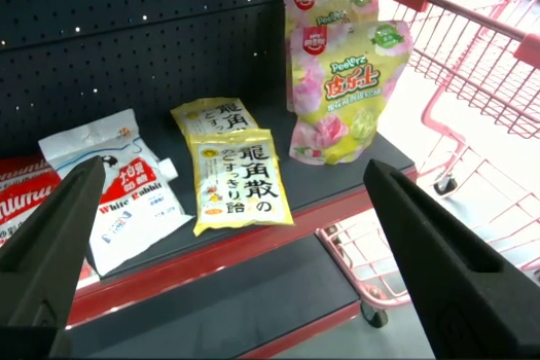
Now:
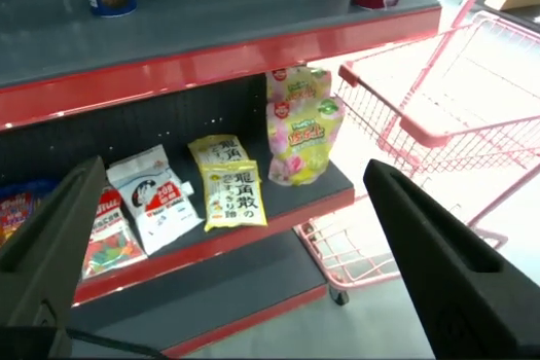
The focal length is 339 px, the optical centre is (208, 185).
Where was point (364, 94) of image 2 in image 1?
[438, 20]
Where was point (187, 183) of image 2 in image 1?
[167, 161]
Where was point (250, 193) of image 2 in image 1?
[264, 176]
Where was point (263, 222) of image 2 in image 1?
[287, 219]
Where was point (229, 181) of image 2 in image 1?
[232, 158]
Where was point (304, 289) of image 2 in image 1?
[331, 309]
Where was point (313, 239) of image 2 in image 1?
[337, 241]
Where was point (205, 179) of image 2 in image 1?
[195, 156]
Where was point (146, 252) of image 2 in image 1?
[98, 271]
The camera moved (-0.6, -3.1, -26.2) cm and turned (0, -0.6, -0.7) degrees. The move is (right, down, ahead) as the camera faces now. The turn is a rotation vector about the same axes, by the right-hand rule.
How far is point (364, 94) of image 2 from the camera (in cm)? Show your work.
Same point in image 1: (438, 20)
Lens distortion: small
With the camera's turn undone = (438, 20) rotated by (0, 0.6, 0.7) degrees = (445, 22)
Parallax in x = 445 − 364 = 81 px
Pixels from centre = 445 − 208 = 237 px
Depth = (focal length × move right − pixels from centre × move ahead) / parallax = (339 × (-0.6) − 237 × (-26.2)) / 81 = (-203.4 − (-6209.4)) / 81 = 6006 / 81 = 74.1 cm
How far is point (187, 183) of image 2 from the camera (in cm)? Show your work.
Same point in image 1: (167, 161)
Lens distortion: small
With the camera's turn undone = (167, 161) rotated by (0, 0.6, 0.7) degrees = (171, 161)
Parallax in y = 161 − 183 = -22 px
Pixels from centre = 161 − 185 = -24 px
Depth = (focal length × move down − pixels from centre × move ahead) / parallax = (339 × (-3.1) − (-24) × (-26.2)) / (-22) = (-1050.9 − 628.8) / (-22) = -1679.7 / (-22) = 76.4 cm
